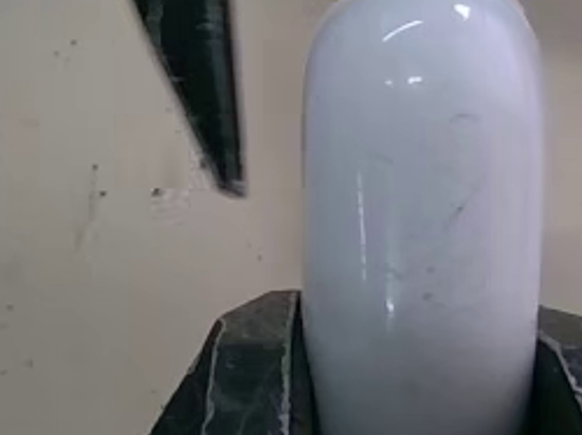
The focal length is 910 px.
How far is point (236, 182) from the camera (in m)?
0.091
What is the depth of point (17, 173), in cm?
14.2
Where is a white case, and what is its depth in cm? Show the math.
Pixel: (417, 201)
Endpoints: (303, 255), (541, 255)
Size in pixels = 541 − 303 = 238 px
True size ≈ 2.0 cm
Distance = focal length × true size / size in pixels = 910 × 2.0 / 238 = 7.6 cm
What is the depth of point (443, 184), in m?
0.072
